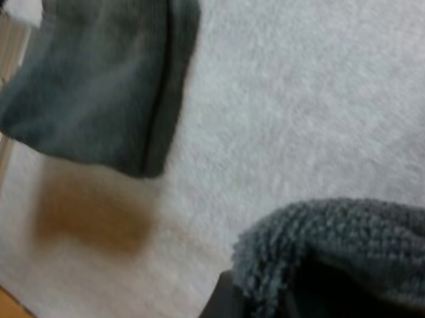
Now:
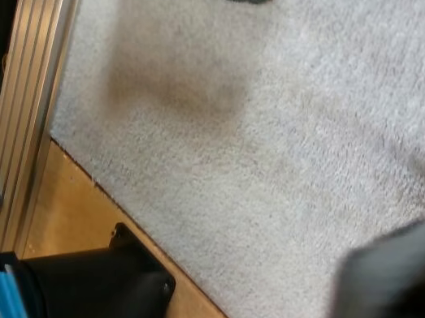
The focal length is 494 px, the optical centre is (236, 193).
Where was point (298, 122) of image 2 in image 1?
[186, 259]
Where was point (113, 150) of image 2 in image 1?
[40, 280]
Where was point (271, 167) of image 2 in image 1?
[169, 291]
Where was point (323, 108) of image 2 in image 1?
[200, 250]
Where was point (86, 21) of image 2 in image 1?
[14, 177]
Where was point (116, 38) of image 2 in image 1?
[41, 192]
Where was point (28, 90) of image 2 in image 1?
out of view
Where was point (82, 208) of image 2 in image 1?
out of view
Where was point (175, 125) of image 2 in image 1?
[93, 260]
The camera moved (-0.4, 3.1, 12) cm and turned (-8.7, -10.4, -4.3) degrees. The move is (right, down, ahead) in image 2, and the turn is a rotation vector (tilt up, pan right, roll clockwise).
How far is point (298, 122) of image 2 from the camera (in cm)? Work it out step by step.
Same point in image 1: (186, 259)
Lens distortion: small
With the camera's turn undone = (186, 259) rotated by (8.7, 10.4, 4.3) degrees = (274, 183)
Shift in y = 183 - 122 = 61 px
Pixels from centre = 183 - 193 = -10 px
Depth = (focal length · move down - pixels from centre · move ahead) / shift = (494 · 3.1 - (-10) · 12) / 61 = (1531.4 - (-120)) / 61 = 1651.4 / 61 = 27.1 cm
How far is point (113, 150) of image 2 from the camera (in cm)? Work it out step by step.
Same point in image 1: (40, 280)
Lens distortion: small
With the camera's turn undone = (40, 280) rotated by (8.7, 10.4, 4.3) degrees = (137, 191)
Shift in y = 191 - 150 = 41 px
Pixels from centre = 191 - 193 = -2 px
Depth = (focal length · move down - pixels from centre · move ahead) / shift = (494 · 3.1 - (-2) · 12) / 41 = (1531.4 - (-24)) / 41 = 1555.4 / 41 = 37.9 cm
